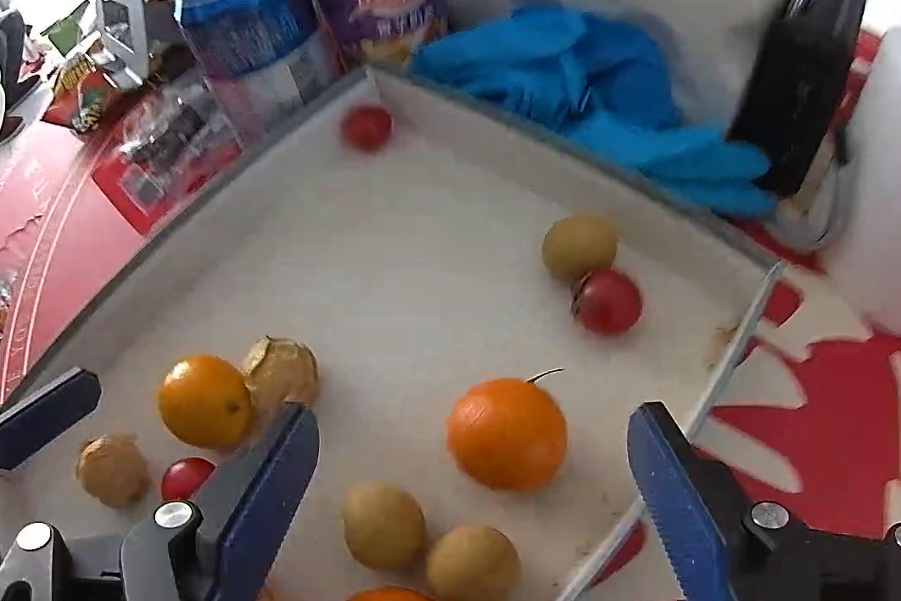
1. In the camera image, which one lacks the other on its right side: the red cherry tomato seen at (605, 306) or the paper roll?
the paper roll
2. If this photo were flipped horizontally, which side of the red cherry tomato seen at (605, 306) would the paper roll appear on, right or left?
left
